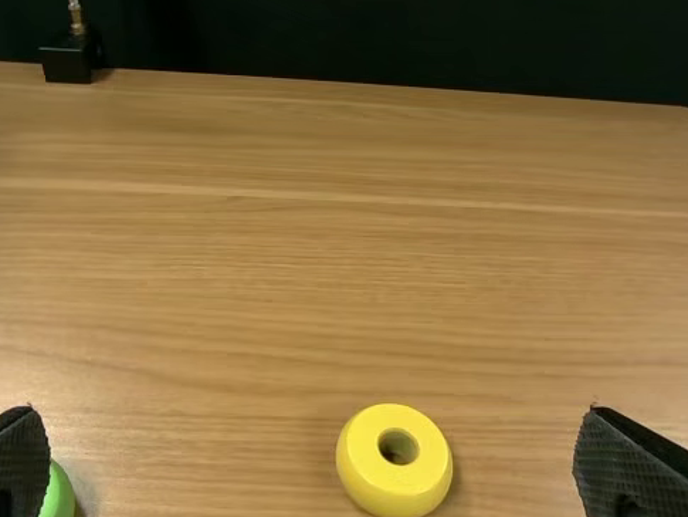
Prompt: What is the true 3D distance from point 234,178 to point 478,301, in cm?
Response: Close to 20.5 cm.

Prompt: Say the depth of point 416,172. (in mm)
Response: The depth is 460 mm.

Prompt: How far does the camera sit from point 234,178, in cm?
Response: It's 42.3 cm away.

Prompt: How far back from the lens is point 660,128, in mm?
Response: Maybe 584 mm.

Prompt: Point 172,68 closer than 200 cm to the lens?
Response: yep

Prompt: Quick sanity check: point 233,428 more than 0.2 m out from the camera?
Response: yep

